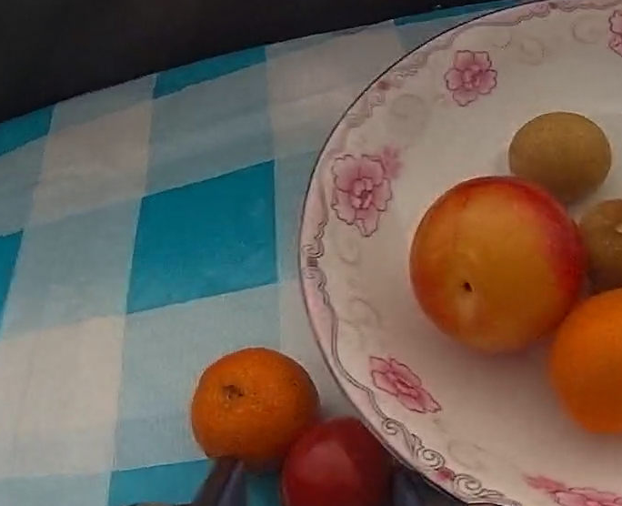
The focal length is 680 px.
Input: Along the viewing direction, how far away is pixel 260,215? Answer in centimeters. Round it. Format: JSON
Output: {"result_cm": 23}
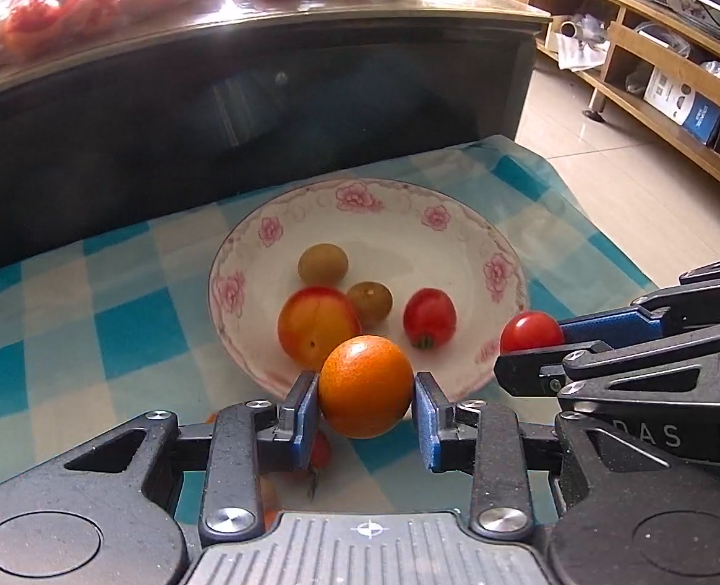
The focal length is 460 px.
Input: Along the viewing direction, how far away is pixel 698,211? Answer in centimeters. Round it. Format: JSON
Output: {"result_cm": 85}
